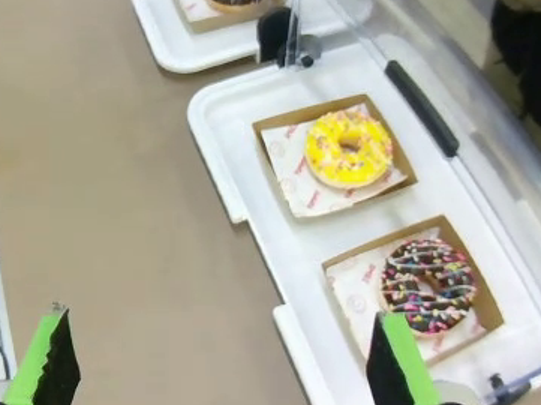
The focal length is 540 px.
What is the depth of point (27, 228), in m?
0.587
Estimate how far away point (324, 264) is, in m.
0.495
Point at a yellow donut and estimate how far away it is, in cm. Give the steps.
Position in the image: (348, 144)
Edges: (306, 150), (391, 150)
Size in the image = 391 − 306 = 85 px
Real size ≈ 9.2 cm
Distance from the camera = focal length × real size / size in the image = 540 × 9.2 / 85 = 58.4 cm
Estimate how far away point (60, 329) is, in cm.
13.1
